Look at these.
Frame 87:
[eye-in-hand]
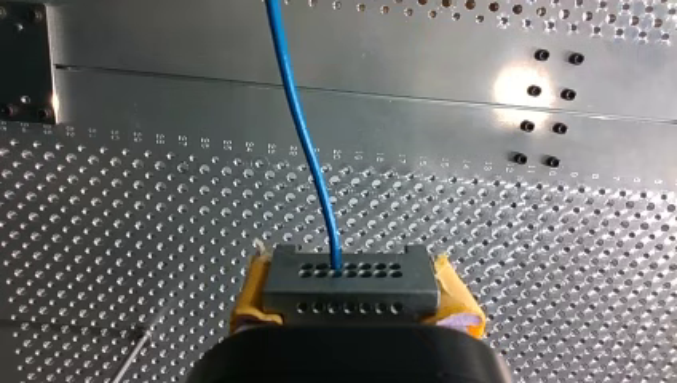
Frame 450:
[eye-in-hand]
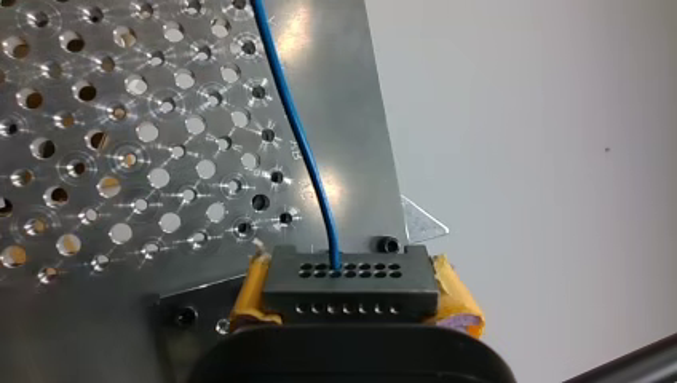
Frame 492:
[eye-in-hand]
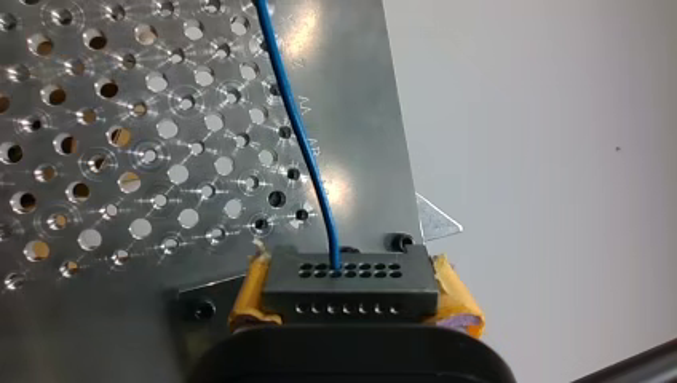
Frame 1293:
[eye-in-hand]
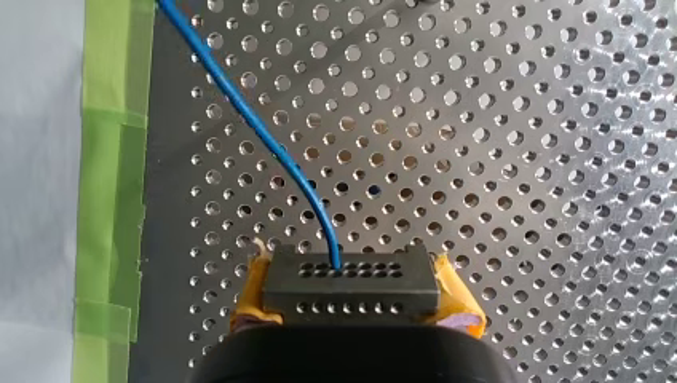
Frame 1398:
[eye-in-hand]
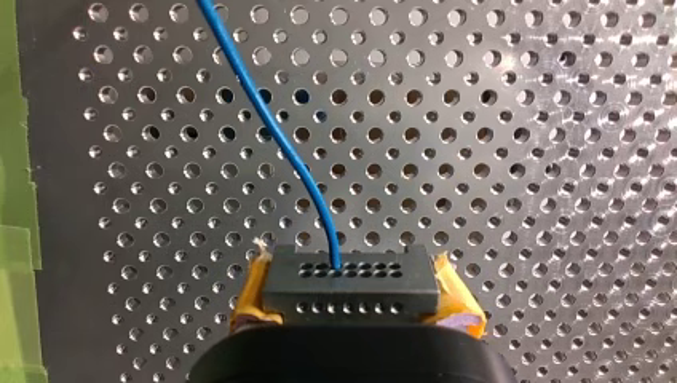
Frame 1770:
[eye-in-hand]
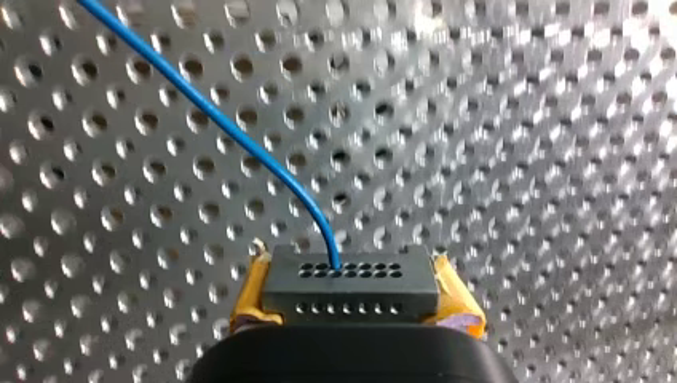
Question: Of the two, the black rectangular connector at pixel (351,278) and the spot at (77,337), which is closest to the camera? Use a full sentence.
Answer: Checking the black rectangular connector at pixel (351,278) against the spot at (77,337), the one with less depth is the black rectangular connector at pixel (351,278).

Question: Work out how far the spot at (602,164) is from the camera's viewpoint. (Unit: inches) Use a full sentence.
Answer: The camera sees the spot at (602,164) at a depth of 9.6 inches.

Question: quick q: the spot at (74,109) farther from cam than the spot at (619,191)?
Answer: No.

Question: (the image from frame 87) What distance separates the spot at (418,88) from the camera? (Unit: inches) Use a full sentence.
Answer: From the look of it, the spot at (418,88) is 16.6 inches from the camera.

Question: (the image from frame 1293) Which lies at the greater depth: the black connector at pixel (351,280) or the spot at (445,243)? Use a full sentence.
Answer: Comparing how far the black connector at pixel (351,280) and the spot at (445,243) are from the camera, the farther is the spot at (445,243).

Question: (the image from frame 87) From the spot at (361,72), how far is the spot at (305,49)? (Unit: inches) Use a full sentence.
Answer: The distance separating the spot at (361,72) and the spot at (305,49) is roughly 2.0 inches.

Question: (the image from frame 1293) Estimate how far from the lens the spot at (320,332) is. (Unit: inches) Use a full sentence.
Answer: The range from the camera to the spot at (320,332) is 3.1 inches.

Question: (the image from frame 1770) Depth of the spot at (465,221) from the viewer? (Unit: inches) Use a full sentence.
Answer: Along the camera's viewing axis, the spot at (465,221) is 9.5 inches out.

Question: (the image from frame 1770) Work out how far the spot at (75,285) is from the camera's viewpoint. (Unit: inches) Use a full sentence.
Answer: The spot at (75,285) appears at a camera distance of 8.5 inches.

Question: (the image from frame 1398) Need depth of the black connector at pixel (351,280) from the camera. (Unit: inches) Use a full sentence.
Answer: Along the camera's viewing axis, the black connector at pixel (351,280) is 4.5 inches out.

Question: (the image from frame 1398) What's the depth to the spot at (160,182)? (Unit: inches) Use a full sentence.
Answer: The camera is separated from the spot at (160,182) by 10.4 inches.

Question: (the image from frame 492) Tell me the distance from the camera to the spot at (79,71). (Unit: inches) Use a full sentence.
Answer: The z-distance from the camera to the spot at (79,71) is 7.7 inches.

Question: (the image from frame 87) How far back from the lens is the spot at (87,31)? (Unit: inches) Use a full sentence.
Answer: Seen from the camera, the spot at (87,31) lies at a depth of 16.0 inches.

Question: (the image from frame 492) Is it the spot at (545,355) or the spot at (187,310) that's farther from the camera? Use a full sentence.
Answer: Of the spot at (545,355) and the spot at (187,310), the one sitting further away is the spot at (545,355).

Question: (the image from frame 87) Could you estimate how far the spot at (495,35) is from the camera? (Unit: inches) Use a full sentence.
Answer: The distance between the lens and the spot at (495,35) is 16.1 inches.

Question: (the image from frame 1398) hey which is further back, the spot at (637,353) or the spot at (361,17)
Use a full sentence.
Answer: As for the spot at (637,353) and the spot at (361,17), the farther away is the spot at (637,353).

